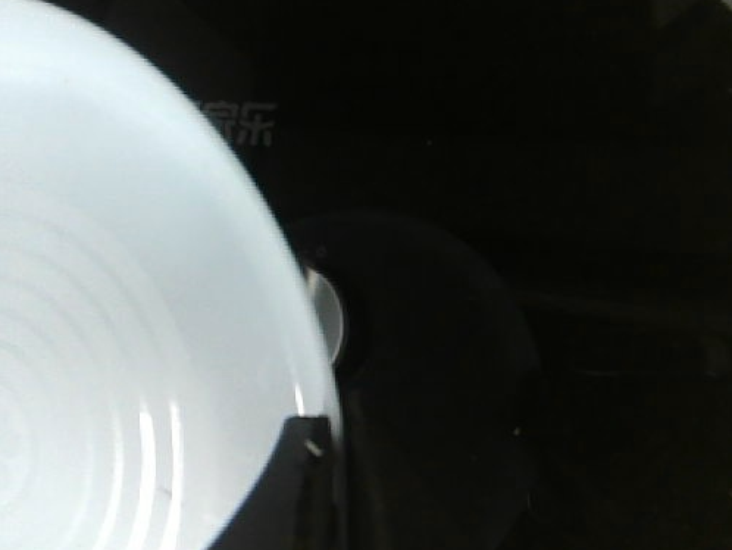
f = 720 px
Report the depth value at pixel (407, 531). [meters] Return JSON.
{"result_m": 0.079}
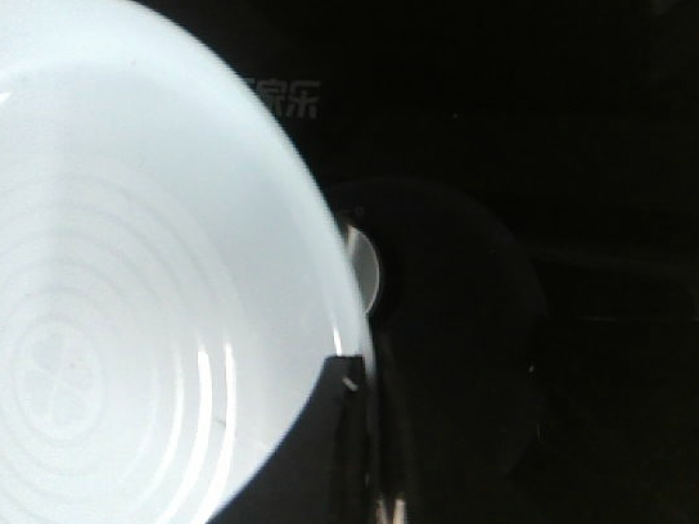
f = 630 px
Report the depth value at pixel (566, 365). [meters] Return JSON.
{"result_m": 0.201}
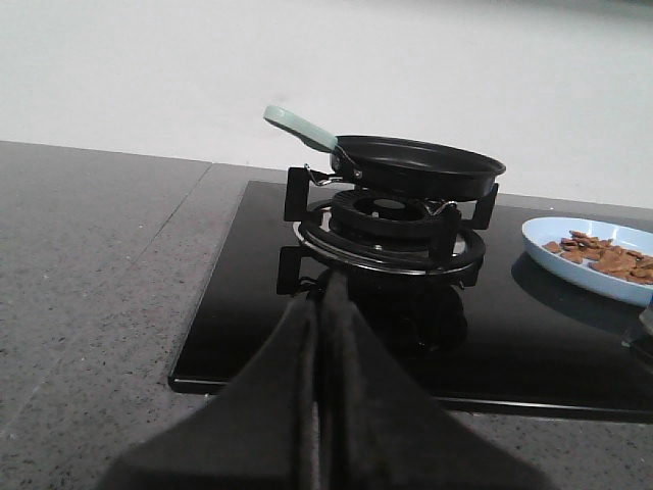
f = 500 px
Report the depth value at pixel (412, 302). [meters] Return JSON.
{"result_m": 0.366}
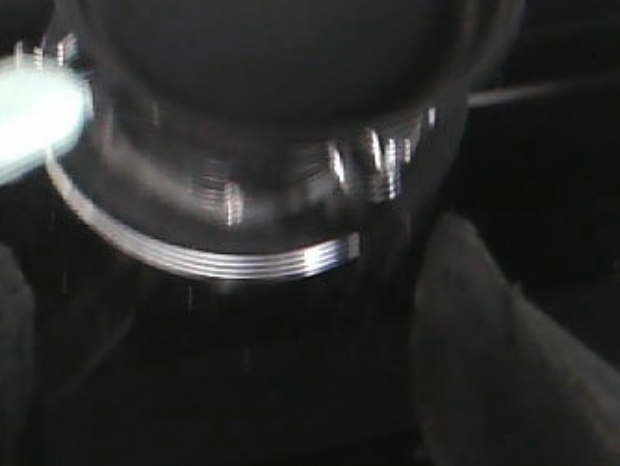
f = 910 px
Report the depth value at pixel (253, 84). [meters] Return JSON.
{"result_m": 0.308}
